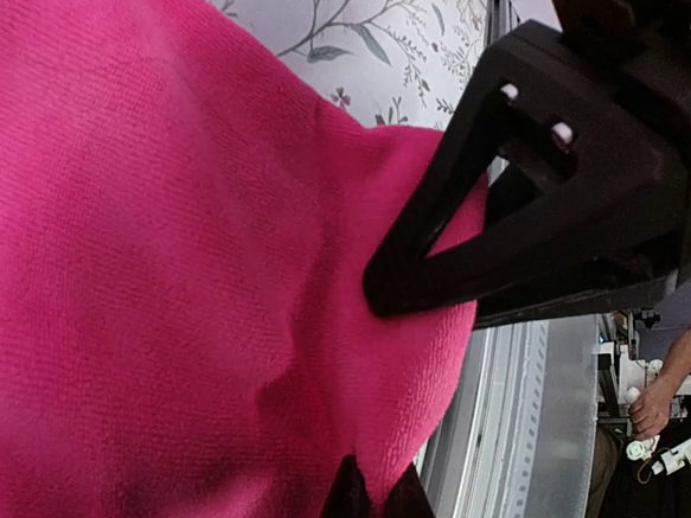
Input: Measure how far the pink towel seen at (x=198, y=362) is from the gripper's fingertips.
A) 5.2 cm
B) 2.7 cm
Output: A
